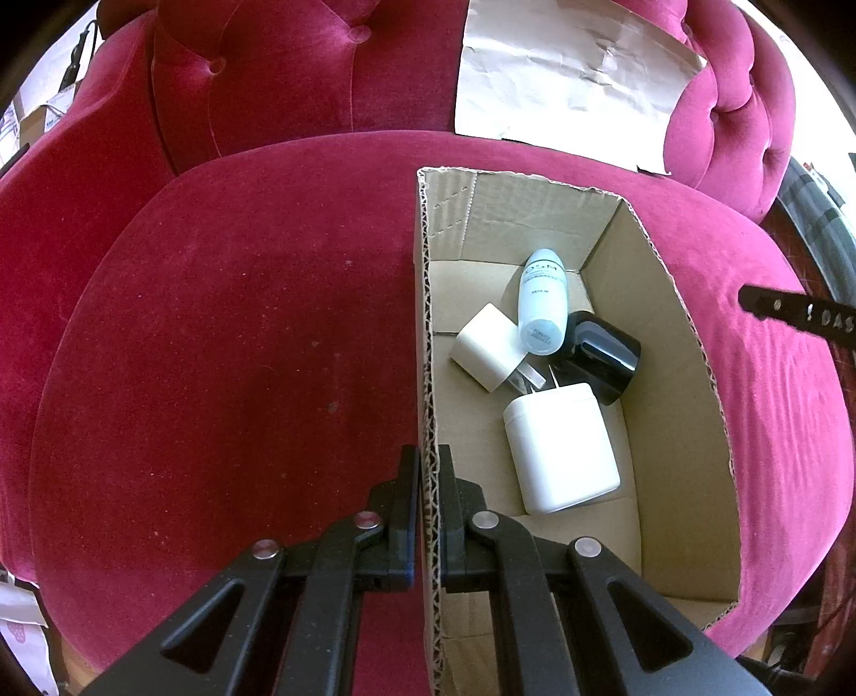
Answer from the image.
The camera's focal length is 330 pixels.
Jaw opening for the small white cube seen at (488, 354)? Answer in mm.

28 mm

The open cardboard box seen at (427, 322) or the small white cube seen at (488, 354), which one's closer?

the open cardboard box

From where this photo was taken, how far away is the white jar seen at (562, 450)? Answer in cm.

12.2 cm

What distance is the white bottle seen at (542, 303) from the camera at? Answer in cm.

13.1 cm

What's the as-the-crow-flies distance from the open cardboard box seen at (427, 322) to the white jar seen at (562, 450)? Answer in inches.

3.0 in

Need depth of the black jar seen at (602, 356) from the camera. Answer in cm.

13.7 cm

